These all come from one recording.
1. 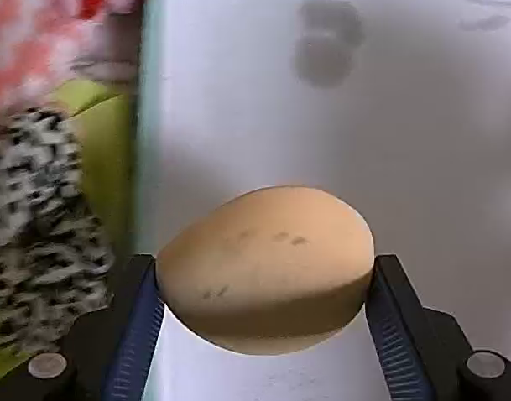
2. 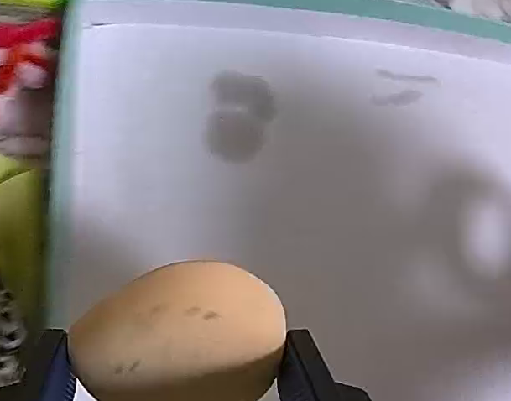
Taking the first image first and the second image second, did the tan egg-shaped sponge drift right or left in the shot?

left

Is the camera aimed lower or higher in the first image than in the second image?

lower

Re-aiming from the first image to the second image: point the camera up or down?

up

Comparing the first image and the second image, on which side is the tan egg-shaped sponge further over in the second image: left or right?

left

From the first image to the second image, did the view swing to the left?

no

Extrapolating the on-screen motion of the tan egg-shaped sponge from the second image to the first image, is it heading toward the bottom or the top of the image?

the top

